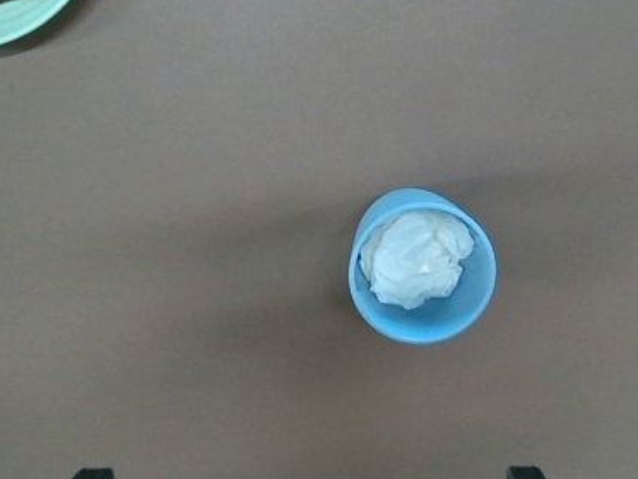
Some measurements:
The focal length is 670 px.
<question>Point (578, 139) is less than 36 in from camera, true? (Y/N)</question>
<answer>Y.</answer>
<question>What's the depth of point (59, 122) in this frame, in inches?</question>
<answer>17.2 in.</answer>
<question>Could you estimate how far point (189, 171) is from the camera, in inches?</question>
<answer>17.4 in.</answer>
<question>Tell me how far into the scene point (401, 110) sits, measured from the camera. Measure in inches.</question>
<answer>16.9 in.</answer>
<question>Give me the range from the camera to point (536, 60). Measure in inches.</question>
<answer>16.5 in.</answer>
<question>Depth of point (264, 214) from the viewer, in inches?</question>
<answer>17.7 in.</answer>
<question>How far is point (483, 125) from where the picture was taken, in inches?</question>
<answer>16.9 in.</answer>
